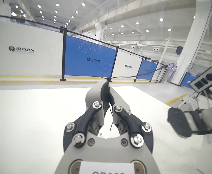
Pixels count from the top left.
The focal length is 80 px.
<question>the depth at the spot at pixel x=55, y=4?
a: 15.2 meters
b: 7.5 meters
c: 1.8 meters
d: 3.7 meters</question>
<answer>d</answer>
<question>Need the camera-distance difference: the spot at pixel x=84, y=15 minus the spot at pixel x=137, y=84.
a: 0.6 meters
b: 0.3 meters
c: 1.2 meters
d: 2.3 meters</question>
<answer>c</answer>
<question>Which of the spot at pixel x=29, y=85 and the spot at pixel x=93, y=75 is the camera farther from?
a: the spot at pixel x=93, y=75
b: the spot at pixel x=29, y=85</question>
<answer>a</answer>
<question>Can you tell me whether the spot at pixel x=102, y=112 or the spot at pixel x=188, y=93 is closer to the camera?
a: the spot at pixel x=188, y=93
b: the spot at pixel x=102, y=112</question>
<answer>b</answer>
